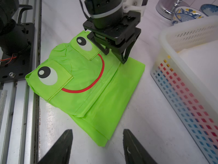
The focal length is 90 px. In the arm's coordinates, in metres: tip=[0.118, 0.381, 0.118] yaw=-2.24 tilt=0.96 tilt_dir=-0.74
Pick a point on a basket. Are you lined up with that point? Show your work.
Basket: pixel (182, 92)
Going straight down, the gripper lands at: (93, 134)
Error right in the image ≈ 0.170 m
Error up in the image ≈ 0.069 m
Image right, in the arm's axes = (cos(yaw), sin(yaw)) = (cos(-2.24), sin(-2.24)) = (-0.620, -0.784)
Image up, in the arm's axes = (-sin(yaw), cos(yaw)) = (0.784, -0.620)
Move = error right * image right + error up * image up = 0.170 * (-0.620, -0.784) + 0.069 * (0.784, -0.620) = (-0.051, -0.176) m
Target = tip + move = (0.118, 0.381) + (-0.051, -0.176) = (0.067, 0.205) m
Distance to move = sqrt((-0.051)^2 + (-0.176)^2) = 0.183 m
Lined up (within 0.02 m)? 0.183 >= 0.02, so no
